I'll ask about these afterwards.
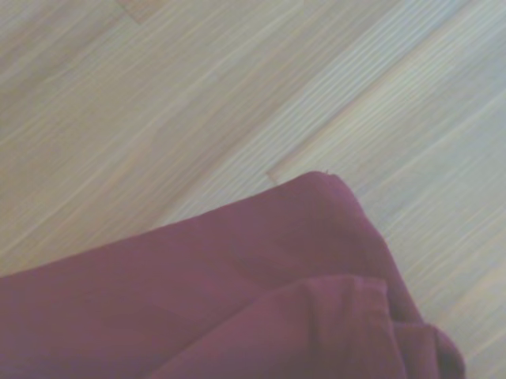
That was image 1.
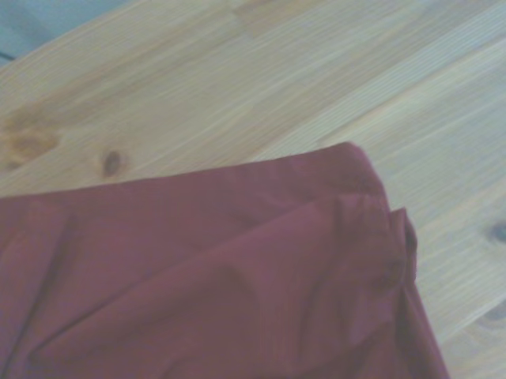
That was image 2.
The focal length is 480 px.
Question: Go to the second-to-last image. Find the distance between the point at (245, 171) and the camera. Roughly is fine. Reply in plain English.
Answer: Roughly 20 centimeters.

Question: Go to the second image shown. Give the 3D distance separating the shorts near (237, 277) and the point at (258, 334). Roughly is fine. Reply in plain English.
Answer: About 3 centimeters apart.

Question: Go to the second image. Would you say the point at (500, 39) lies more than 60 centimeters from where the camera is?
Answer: nope

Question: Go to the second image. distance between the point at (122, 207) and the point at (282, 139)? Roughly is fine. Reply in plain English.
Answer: approx 11 centimeters

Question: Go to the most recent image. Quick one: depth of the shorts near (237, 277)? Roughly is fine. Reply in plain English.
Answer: 28 centimeters.

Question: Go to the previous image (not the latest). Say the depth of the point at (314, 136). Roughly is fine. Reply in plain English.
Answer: The point at (314, 136) sits about 20 centimeters away.

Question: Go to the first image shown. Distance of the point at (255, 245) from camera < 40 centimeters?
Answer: yep

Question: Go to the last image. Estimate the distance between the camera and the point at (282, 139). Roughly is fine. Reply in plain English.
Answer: 33 centimeters from the camera.

